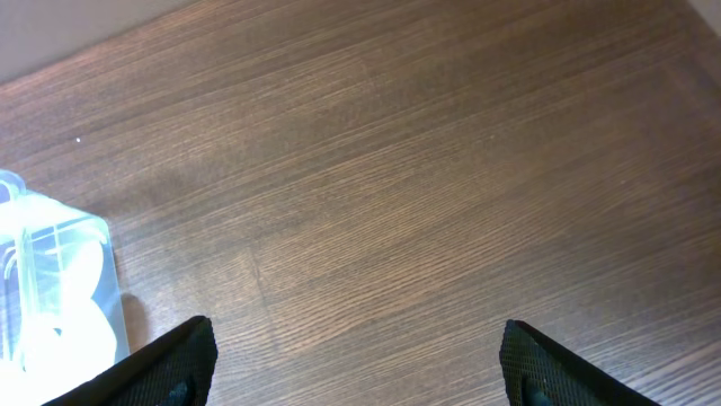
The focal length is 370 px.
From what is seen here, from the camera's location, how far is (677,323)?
0.286 meters

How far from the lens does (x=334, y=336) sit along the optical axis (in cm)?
30.3

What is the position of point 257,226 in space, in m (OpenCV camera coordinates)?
(-0.090, 0.022, 0.332)

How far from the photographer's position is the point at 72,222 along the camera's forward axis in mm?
337

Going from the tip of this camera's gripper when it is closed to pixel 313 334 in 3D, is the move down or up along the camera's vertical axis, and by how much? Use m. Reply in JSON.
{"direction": "down", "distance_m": 0.076}

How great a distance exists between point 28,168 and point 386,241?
366 mm

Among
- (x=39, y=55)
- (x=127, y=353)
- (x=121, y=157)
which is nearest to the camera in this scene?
(x=127, y=353)

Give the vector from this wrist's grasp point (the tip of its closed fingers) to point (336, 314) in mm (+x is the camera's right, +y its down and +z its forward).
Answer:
(-17, 60, 212)

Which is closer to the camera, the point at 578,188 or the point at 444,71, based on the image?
the point at 578,188

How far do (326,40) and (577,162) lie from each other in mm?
270

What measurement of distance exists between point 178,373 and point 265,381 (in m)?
0.250

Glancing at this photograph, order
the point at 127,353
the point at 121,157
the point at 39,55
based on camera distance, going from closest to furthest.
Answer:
1. the point at 127,353
2. the point at 121,157
3. the point at 39,55

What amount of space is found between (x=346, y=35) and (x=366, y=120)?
9.9 centimetres

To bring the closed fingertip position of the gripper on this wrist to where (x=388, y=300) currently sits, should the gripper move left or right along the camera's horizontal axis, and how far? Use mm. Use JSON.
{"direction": "right", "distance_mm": 26}

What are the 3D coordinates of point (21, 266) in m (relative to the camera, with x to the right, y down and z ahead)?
(-0.222, 0.043, 0.240)

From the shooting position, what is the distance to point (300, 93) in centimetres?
36.4

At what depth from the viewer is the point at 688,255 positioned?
0.979 feet

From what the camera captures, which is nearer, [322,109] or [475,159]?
[475,159]

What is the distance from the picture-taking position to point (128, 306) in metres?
0.322

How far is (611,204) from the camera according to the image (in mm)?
313

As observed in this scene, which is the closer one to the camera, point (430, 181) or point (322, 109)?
point (430, 181)

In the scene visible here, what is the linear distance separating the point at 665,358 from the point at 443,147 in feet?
0.790

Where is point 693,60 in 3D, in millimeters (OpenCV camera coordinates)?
(317, -133, 342)

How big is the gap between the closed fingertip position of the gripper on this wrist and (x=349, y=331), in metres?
0.221

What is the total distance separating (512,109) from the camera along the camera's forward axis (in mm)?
343

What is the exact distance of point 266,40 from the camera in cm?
38.3

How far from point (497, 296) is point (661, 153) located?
197mm
